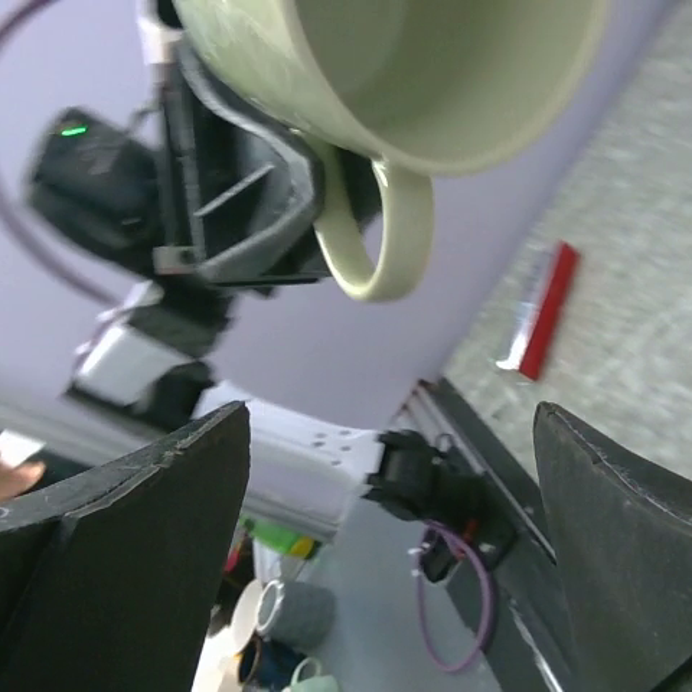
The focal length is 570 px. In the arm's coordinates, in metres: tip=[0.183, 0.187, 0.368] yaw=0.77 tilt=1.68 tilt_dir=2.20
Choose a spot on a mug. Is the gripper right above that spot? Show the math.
Mug: pixel (431, 87)
Where the gripper would land: right of the picture
Gap right in the picture ~ 0.055 m, ignoring height (the point only appears left of the landing spot because of the viewpoint)
Gap up in the picture ~ 0.075 m
Picture right, in the arm's axes = (cos(yaw), sin(yaw)) = (cos(0.77), sin(0.77)) = (0.718, 0.696)
Picture up, in the arm's axes = (-sin(yaw), cos(yaw)) = (-0.696, 0.718)
Move = gap right * picture right + gap up * picture up = 0.055 * (0.718, 0.696) + 0.075 * (-0.696, 0.718) = (-0.013, 0.092) m
New position = tip + move = (0.183, 0.187) + (-0.013, 0.092) = (0.170, 0.279) m
Length of the move = sqrt((-0.013)**2 + 0.092**2) = 0.093 m
Lined up (within 0.02 m)? 0.093 >= 0.02, so no
